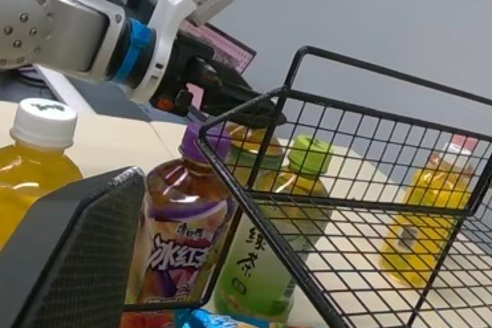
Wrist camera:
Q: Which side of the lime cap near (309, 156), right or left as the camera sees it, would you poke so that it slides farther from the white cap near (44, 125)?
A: Left.
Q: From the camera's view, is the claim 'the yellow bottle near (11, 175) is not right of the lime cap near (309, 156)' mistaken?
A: No.
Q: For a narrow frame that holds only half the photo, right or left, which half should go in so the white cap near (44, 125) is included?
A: Left.
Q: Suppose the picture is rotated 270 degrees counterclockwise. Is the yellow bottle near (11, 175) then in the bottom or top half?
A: Top.
